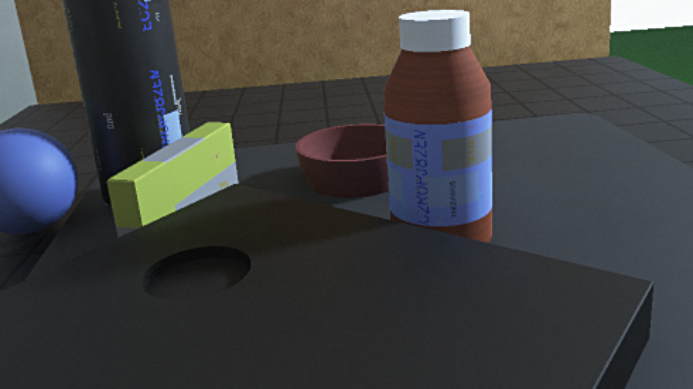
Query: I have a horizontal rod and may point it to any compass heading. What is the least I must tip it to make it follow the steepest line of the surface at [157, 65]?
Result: 90 deg
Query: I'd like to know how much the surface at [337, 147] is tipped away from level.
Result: 77 deg
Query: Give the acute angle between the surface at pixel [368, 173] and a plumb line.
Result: 10 deg
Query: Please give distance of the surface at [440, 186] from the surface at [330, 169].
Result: 9.0 cm
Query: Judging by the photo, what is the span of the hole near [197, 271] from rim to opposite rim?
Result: 4.1 cm
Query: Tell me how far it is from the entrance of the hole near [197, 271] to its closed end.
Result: 0.5 cm
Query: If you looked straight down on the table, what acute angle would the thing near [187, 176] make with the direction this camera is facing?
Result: 20 deg
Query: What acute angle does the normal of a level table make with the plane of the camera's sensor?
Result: 22 deg
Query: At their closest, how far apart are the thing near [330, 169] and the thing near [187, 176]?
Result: 3.5 cm
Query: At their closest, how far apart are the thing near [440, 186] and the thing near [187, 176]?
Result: 10.4 cm
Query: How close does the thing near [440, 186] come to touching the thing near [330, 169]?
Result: 3.2 cm
